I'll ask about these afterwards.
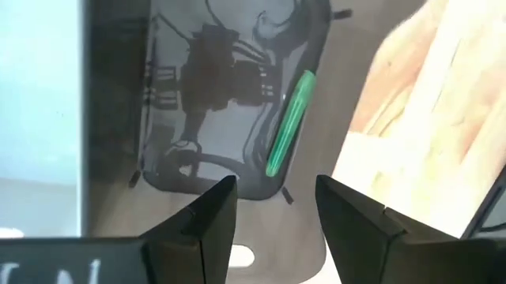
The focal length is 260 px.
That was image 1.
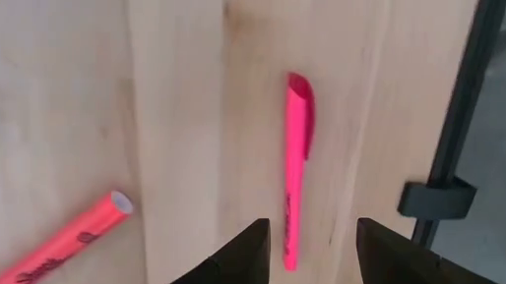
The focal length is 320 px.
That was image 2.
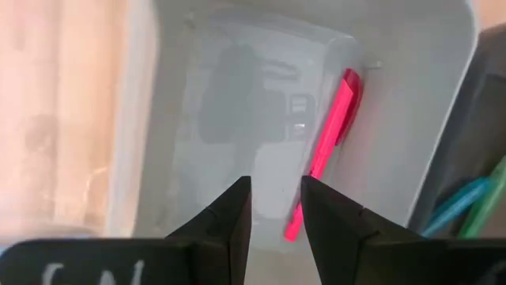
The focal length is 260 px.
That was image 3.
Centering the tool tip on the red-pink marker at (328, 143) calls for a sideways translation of 43 mm right.
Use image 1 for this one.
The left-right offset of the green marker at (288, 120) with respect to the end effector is 15 mm right.
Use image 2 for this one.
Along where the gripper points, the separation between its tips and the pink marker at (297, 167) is 96 mm.
